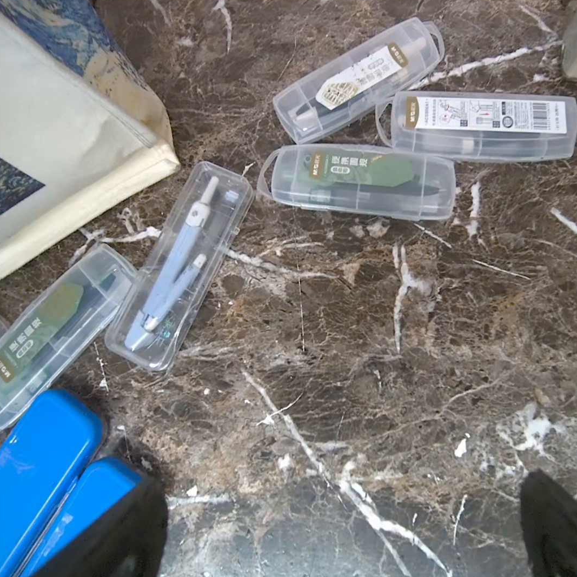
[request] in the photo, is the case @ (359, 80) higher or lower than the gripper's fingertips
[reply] Higher.
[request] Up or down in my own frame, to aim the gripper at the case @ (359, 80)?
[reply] Up.
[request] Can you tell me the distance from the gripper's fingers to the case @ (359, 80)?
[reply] About 10.2 in.
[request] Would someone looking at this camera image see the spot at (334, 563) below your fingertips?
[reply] Yes.
